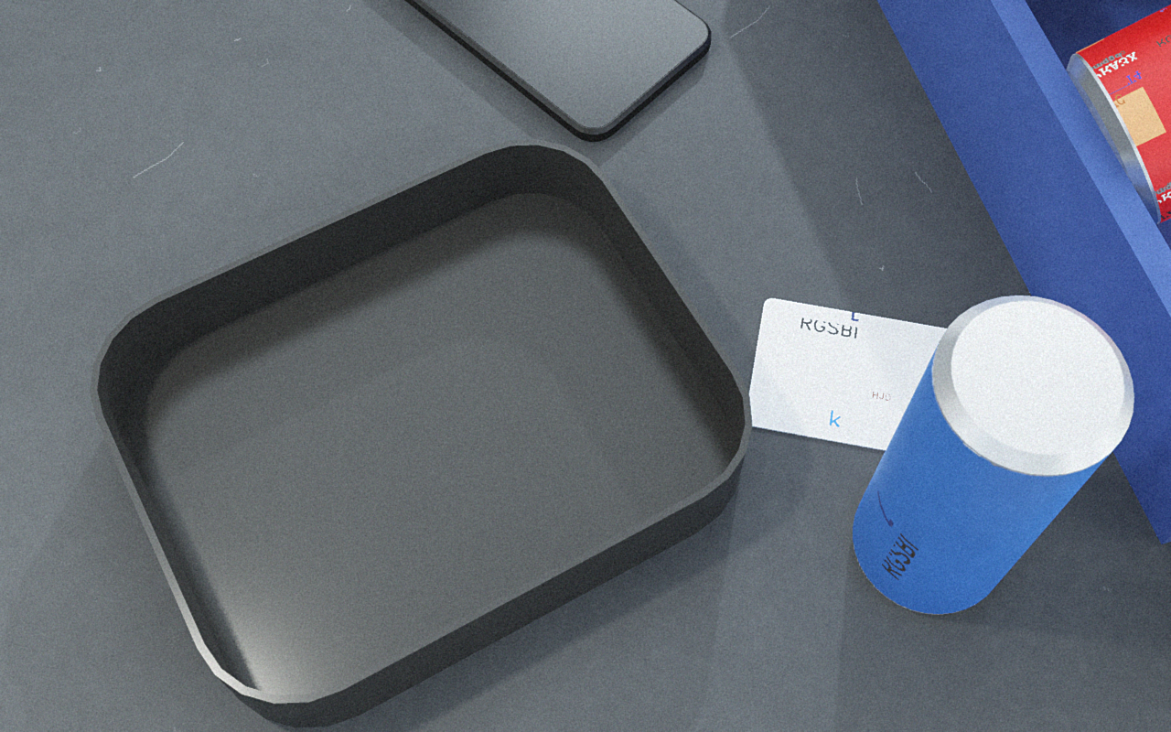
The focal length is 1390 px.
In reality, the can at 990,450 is 5.3 cm wide.
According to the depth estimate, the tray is 50.3 cm from the camera.
